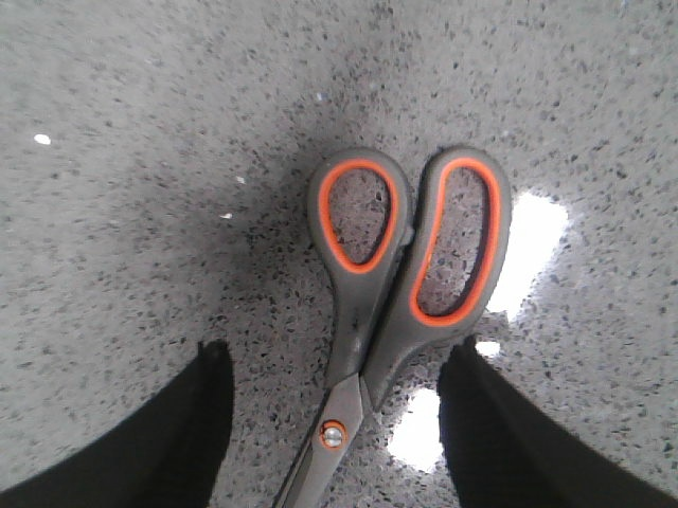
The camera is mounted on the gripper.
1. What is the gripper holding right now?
Nothing
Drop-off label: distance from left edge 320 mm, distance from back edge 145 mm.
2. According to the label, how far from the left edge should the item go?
It should go 320 mm from the left edge.
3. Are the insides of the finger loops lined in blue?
No, the insides of the loops are lined in orange.
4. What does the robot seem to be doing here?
Reaching to pick up scissors
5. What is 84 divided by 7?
84 divided by 7 is 12.
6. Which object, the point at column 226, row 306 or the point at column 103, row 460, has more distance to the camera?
point at column 226, row 306
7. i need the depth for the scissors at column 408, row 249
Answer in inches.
7.9
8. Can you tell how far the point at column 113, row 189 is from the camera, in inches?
8.7
